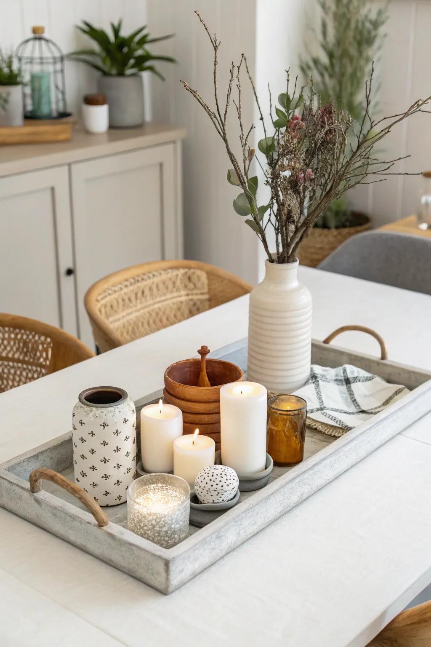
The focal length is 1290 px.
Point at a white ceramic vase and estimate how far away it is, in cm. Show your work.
Position in the image: (279, 330)
Opposite edges: (278, 392), (282, 264)
Size in pixels = √((282 − 278)² + (392 − 264)²) = 128 px
Real size ≈ 21.9 cm
Depth = focal length × real size / size in pixels = 1290 × 21.9 / 128 = 220.7 cm
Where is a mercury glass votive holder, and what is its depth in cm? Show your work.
Position in the image: (159, 509)
Opposite edges: (152, 474), (166, 547)
Size in pixels = √((166 − 152)² + (547 − 474)²) = 74 px
Real size ≈ 10.5 cm
Depth = focal length × real size / size in pixels = 1290 × 10.5 / 74 = 183.0 cm
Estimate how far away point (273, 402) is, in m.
2.05
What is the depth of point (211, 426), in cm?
202.9
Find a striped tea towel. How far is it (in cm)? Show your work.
Position in the image: (345, 398)
Opposite edges: (294, 394), (407, 390)
Size in pixels = √((407 − 294)² + (394 − 390)²) = 113 px
Real size ≈ 19.4 cm
Depth = focal length × real size / size in pixels = 1290 × 19.4 / 113 = 221.5 cm
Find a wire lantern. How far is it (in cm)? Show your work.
Position in the image: (42, 77)
Opposite edges: (35, 26), (48, 118)
Size in pixels = √((48 − 35)² + (118 − 26)²) = 93 px
Real size ≈ 27.6 cm
Depth = focal length × real size / size in pixels = 1290 × 27.6 / 93 = 382.8 cm
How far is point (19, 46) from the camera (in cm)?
376.6
